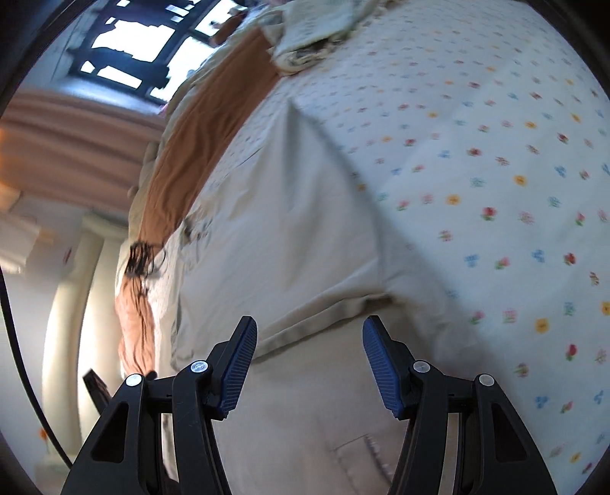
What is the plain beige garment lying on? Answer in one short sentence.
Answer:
The beige garment is lying on a white sheet with small colorful flowers.
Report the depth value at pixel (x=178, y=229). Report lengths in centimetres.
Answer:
Approximately 68.5cm.
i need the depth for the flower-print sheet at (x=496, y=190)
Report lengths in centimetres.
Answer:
I'd say 9.7cm.
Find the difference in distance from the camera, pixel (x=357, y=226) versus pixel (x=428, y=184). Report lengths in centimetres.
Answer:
It's 2.4cm deeper.
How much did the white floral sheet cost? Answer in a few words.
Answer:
Can't tell from the photo.
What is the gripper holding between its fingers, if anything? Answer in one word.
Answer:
Nothing
